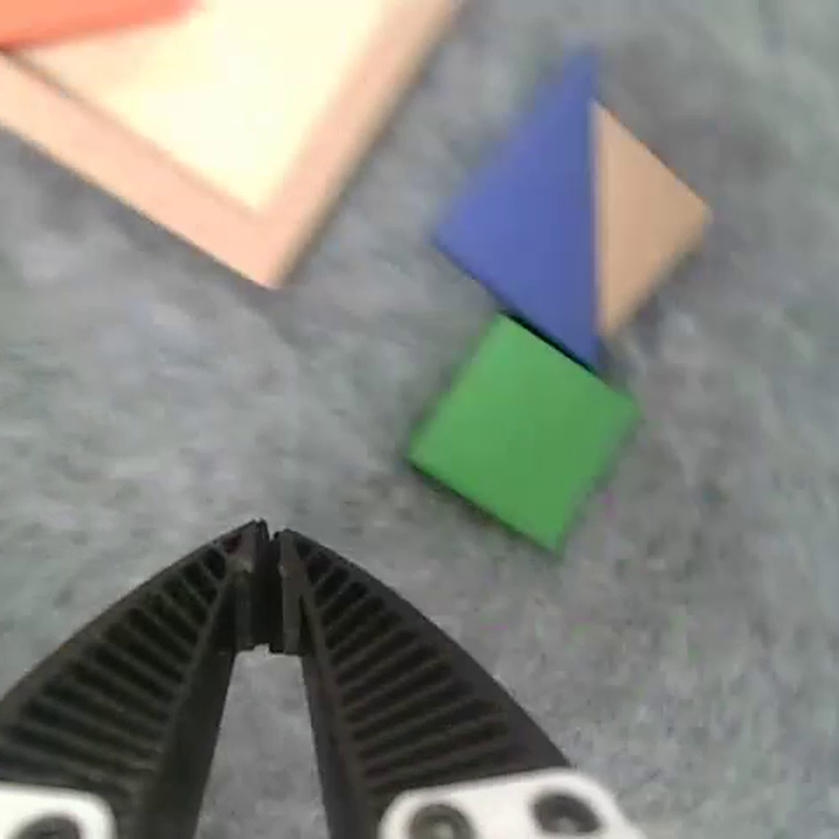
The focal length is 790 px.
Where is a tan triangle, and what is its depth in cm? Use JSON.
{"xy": [647, 217], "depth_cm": 16.1}
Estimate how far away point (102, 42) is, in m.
0.142
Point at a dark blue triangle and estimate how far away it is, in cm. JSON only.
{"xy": [539, 214], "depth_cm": 15.8}
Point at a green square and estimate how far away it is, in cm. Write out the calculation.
Location: (525, 432)
Opposite edges: (451, 385), (597, 480)
Span in the image = √((597 − 451)² + (480 − 385)²) = 174 px
Actual span ≈ 3.8 cm
Distance from the camera = focal length × actual span ÷ span in the image = 790 × 3.8 ÷ 174 = 17.3 cm
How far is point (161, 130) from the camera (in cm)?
14.7
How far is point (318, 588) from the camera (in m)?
0.110
